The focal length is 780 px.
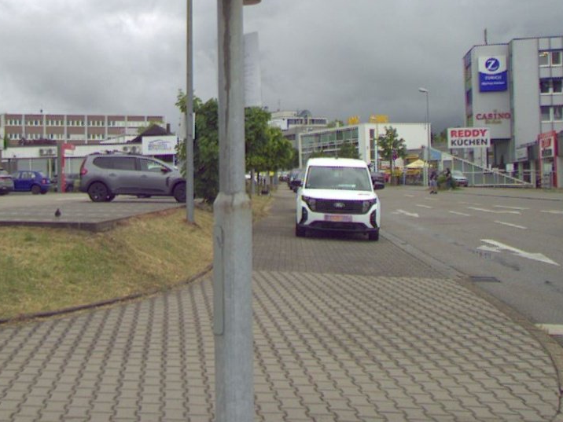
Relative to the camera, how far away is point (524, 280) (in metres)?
11.3

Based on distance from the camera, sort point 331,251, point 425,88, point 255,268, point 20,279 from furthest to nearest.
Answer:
point 425,88, point 331,251, point 255,268, point 20,279

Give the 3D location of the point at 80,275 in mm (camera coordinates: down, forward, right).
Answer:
(717, 8630, -2258)

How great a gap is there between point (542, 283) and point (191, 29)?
7.76 meters

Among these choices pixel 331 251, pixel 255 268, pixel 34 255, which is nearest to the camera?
pixel 34 255

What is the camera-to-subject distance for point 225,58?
322 centimetres

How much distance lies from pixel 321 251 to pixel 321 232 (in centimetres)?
478

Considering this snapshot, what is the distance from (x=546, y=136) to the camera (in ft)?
270

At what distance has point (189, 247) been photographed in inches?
477

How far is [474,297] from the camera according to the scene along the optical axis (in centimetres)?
925

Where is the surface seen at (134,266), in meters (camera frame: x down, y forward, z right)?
(0.68, 9.59, -1.82)

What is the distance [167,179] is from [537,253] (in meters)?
13.5

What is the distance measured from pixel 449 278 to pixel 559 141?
7059cm

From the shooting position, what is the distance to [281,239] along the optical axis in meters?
16.5

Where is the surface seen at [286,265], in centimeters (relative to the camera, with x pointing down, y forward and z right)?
(76, 1171, 3)

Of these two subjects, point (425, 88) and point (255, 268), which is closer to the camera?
point (255, 268)

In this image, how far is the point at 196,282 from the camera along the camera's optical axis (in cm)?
941

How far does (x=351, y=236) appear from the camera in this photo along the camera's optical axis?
18.2 metres

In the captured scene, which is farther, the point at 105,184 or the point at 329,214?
the point at 105,184

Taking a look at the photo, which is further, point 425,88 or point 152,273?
point 425,88

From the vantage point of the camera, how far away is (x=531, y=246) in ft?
52.6

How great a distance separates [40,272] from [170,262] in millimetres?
2333

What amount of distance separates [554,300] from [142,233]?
5.26 meters
